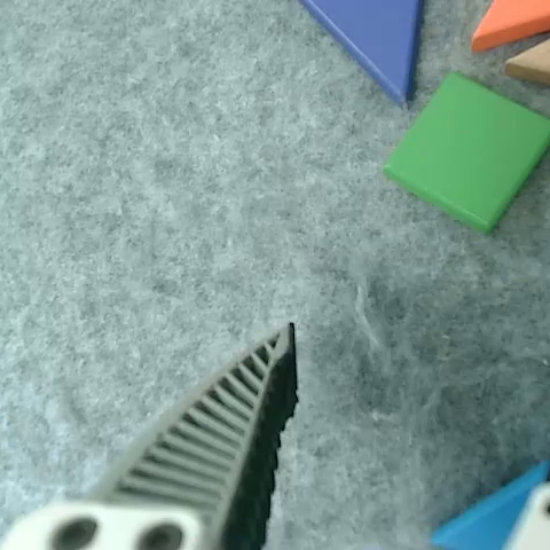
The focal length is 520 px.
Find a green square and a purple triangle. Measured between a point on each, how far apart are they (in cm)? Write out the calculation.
Green square: at (471, 149), depth ≈ 14.3 cm
Purple triangle: at (376, 29), depth ≈ 15.7 cm
Difference in the image plane ≈ 4.7 cm
Depth difference = 15.7 - 14.3 = 1.4 cm
Total distance = √(difference in the image plane² + depth difference²) = √(4.7² + 1.4²) = 4.9 cm
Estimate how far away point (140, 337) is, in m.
0.169
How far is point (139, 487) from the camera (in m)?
0.081
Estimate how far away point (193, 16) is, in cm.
18.8
